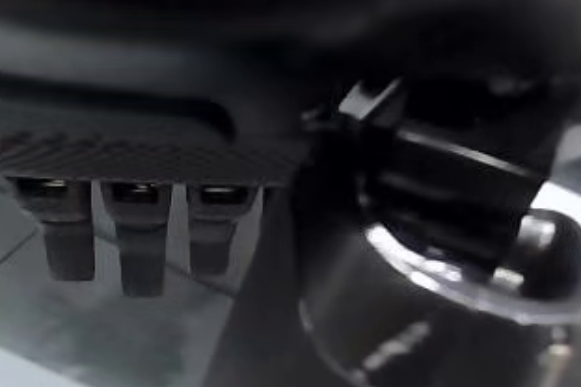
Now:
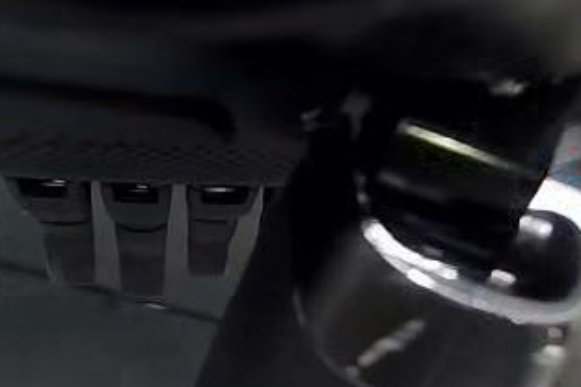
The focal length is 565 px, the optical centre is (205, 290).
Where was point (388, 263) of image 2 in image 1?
on the gripper
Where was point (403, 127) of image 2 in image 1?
on the gripper
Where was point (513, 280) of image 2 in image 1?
on the gripper
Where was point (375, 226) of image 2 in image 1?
on the gripper
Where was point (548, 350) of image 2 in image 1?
on the gripper
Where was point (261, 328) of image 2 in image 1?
on the gripper
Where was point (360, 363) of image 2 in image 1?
on the gripper
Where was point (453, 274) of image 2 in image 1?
on the gripper
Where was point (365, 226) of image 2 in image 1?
on the gripper
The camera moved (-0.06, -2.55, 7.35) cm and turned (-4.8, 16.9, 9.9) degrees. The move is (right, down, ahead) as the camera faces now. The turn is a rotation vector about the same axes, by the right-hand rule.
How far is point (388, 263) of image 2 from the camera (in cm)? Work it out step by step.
In image 1: it moves with the camera, so can't triangulate
Depth by eye ≈ 4.9 cm
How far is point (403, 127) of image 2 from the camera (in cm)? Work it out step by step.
In image 1: it moves with the camera, so can't triangulate
Depth by eye ≈ 5.3 cm
